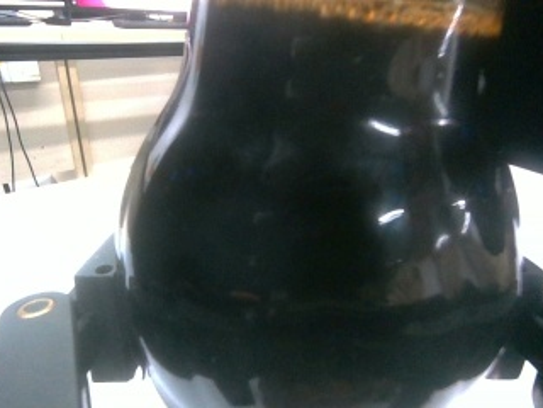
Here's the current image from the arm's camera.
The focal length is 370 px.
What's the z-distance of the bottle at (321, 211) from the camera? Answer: 6.1 cm
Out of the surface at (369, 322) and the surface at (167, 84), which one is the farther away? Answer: the surface at (167, 84)
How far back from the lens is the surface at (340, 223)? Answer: 6.1 cm
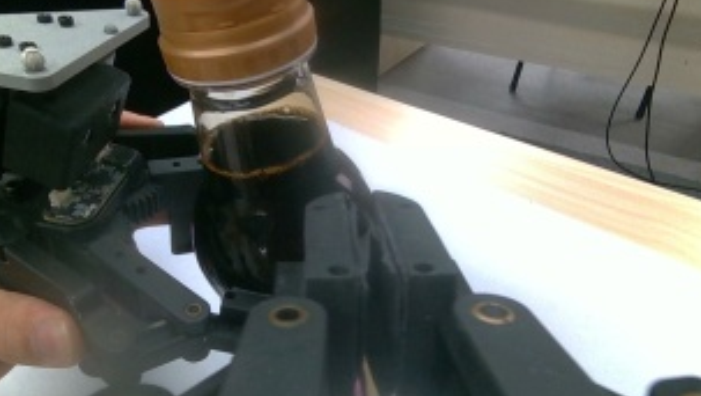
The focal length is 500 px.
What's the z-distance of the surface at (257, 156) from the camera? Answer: 13.3 cm
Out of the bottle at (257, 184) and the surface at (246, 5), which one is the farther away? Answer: the bottle at (257, 184)
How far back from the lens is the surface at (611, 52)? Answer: 134.0 cm
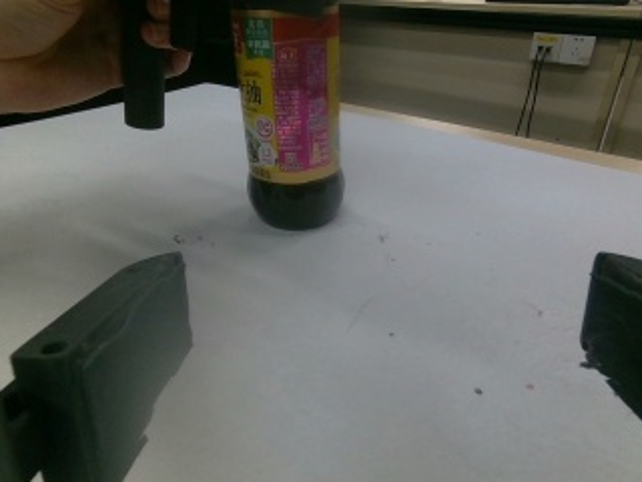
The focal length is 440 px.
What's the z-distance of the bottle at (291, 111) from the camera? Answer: 24.8 cm
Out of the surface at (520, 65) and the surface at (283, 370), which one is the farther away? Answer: the surface at (520, 65)
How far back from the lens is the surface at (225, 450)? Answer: 15.9 cm
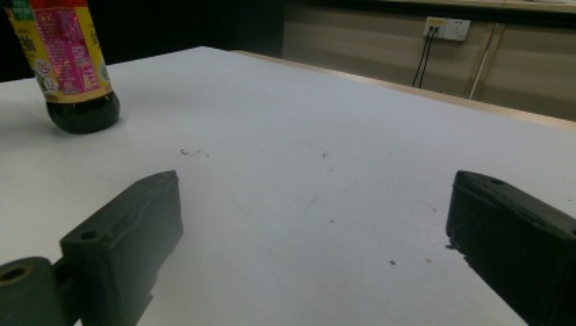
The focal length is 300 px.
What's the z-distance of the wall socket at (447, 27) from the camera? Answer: 124.2 cm
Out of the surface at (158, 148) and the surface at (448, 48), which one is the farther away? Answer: the surface at (448, 48)
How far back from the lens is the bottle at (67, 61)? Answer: 27.0 cm
